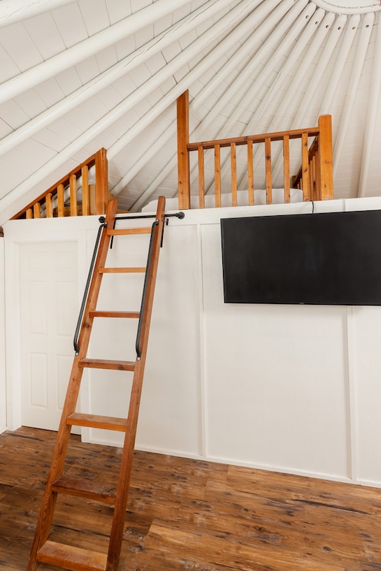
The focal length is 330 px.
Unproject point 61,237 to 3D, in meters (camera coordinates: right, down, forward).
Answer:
(-1.20, -0.45, 3.06)

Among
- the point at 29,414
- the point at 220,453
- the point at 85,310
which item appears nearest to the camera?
the point at 85,310

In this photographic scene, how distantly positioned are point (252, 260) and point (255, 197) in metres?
0.72

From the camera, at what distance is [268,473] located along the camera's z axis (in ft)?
8.67

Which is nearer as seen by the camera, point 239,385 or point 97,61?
point 97,61

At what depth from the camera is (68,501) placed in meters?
2.38

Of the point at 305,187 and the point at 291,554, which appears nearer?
the point at 291,554

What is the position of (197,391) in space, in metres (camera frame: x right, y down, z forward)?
(0.06, 0.87, 2.77)

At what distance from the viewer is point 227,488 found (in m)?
2.48

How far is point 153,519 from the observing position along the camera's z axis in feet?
7.15

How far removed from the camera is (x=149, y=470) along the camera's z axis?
8.79ft

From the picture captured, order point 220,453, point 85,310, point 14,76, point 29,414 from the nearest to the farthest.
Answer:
1. point 14,76
2. point 85,310
3. point 220,453
4. point 29,414

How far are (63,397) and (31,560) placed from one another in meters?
1.55

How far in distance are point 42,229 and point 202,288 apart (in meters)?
1.64

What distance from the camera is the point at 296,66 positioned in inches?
116

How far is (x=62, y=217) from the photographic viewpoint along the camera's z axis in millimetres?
3040

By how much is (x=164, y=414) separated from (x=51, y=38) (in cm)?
271

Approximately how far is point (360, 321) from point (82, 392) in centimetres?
240

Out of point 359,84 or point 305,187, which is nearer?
point 305,187

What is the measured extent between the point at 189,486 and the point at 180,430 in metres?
0.44

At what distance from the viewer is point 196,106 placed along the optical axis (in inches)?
116

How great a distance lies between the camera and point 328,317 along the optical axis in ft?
8.11

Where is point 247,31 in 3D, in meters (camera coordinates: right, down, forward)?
(0.42, -1.86, 2.32)
